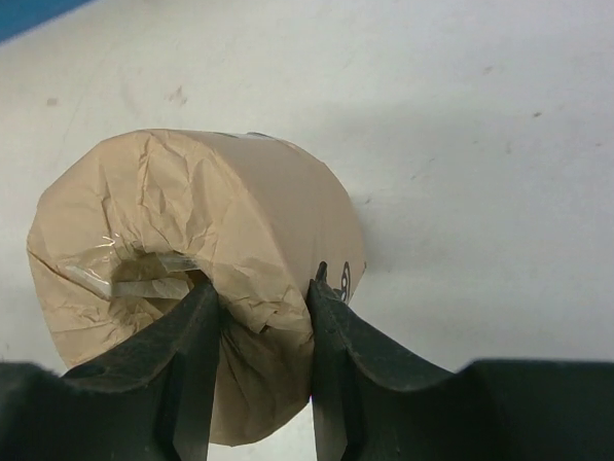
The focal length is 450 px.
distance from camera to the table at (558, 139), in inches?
Somewhere near 12.4 in.
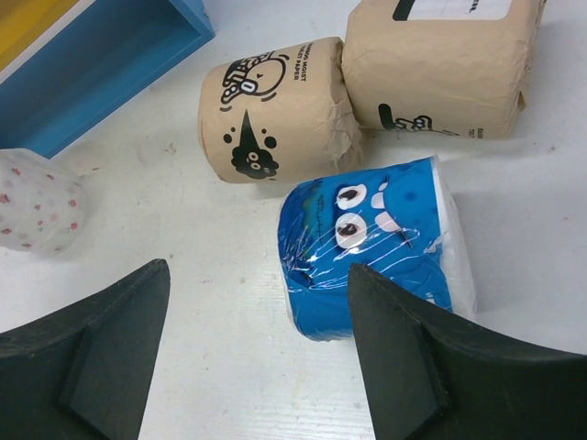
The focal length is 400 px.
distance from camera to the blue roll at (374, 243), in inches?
Somewhere near 9.0 in.
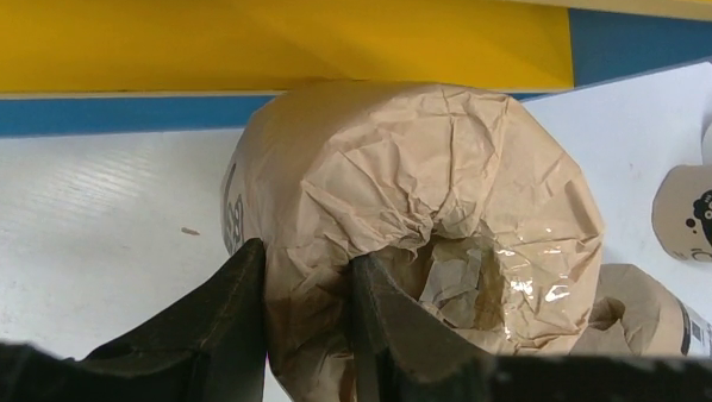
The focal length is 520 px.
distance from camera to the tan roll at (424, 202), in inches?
Somewhere near 5.0 in.
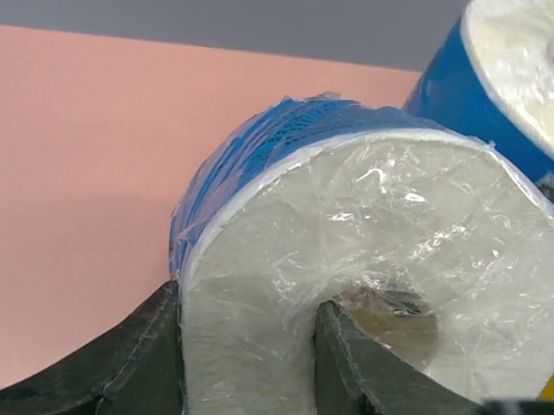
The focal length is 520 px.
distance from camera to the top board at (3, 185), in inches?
Somewhere near 9.6 in.
